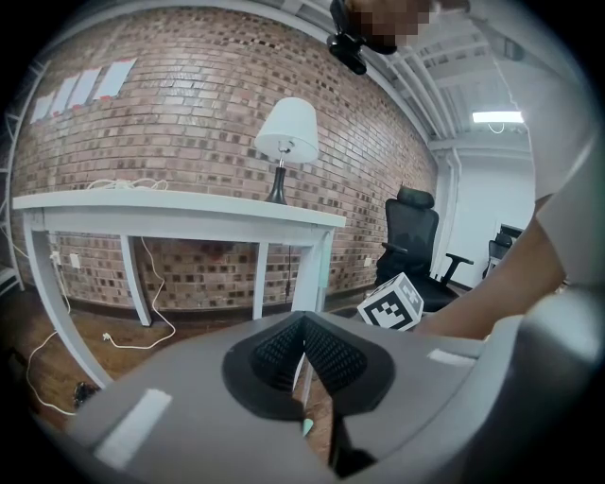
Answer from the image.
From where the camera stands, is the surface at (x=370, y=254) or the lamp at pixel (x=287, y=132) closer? The lamp at pixel (x=287, y=132) is closer to the camera.
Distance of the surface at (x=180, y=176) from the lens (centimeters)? Close to 54.8 cm.
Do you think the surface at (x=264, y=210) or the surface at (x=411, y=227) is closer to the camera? The surface at (x=264, y=210) sits closer.
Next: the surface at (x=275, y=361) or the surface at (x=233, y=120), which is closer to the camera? the surface at (x=275, y=361)
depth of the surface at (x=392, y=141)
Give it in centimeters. Depth: 123.1 cm.
